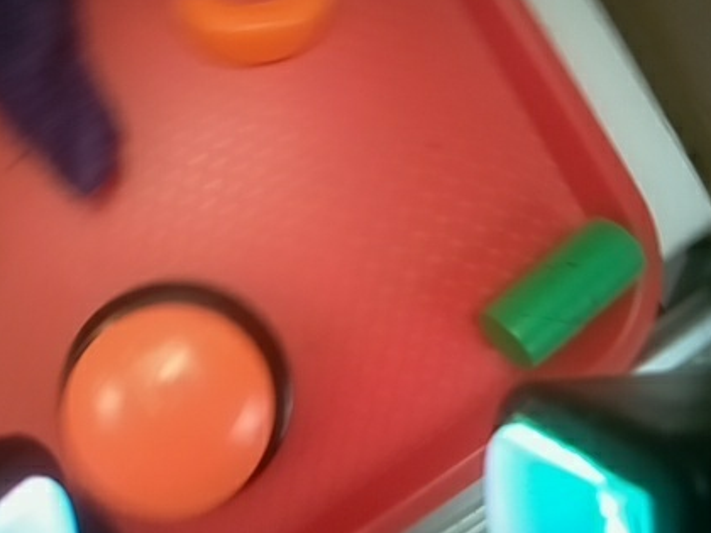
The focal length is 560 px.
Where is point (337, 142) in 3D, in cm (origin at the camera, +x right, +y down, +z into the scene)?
(-0.7, -5.0, 22.6)

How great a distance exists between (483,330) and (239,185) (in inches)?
4.50

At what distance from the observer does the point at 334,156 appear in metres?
0.23

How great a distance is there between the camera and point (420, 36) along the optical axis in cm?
23.3

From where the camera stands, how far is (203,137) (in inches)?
8.51

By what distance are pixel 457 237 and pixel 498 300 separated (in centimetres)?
3.1

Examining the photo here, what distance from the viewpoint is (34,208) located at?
0.667 feet

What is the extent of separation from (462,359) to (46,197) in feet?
0.59

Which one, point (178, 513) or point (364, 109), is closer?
point (178, 513)

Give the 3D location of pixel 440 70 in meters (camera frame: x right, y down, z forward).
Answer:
(0.036, -0.081, 0.235)

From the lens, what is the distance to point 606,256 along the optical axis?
21.9 cm

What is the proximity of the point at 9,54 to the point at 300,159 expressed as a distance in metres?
0.12

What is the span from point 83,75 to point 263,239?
9.3cm

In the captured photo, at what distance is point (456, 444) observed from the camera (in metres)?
0.23

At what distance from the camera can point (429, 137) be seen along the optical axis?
0.23 metres

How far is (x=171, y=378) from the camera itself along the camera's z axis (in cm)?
17.9

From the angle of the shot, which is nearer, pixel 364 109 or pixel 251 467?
pixel 251 467

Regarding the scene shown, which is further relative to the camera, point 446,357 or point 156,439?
point 446,357

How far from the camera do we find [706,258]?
25.7 centimetres

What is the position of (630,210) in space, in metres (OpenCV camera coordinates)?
(0.111, -0.022, 0.234)
